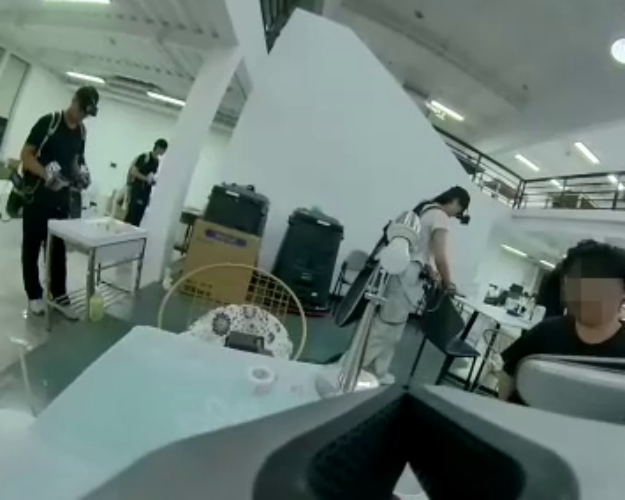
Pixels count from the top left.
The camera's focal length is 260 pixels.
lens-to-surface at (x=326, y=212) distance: 322 cm
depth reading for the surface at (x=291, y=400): 52 cm
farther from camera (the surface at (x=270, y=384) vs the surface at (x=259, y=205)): the surface at (x=259, y=205)
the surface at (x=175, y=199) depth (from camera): 237 cm
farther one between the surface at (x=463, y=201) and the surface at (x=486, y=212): the surface at (x=486, y=212)
